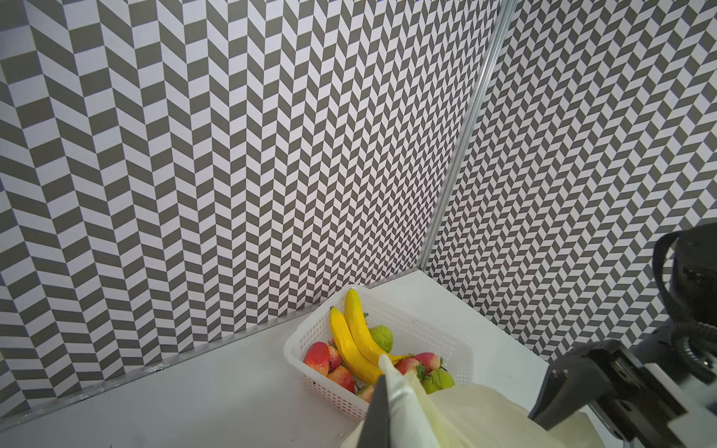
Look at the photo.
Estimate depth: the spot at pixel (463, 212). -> 0.910 meters
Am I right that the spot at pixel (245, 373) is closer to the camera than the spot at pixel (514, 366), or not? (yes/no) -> yes
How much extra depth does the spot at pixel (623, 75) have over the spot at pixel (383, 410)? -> 0.529 meters
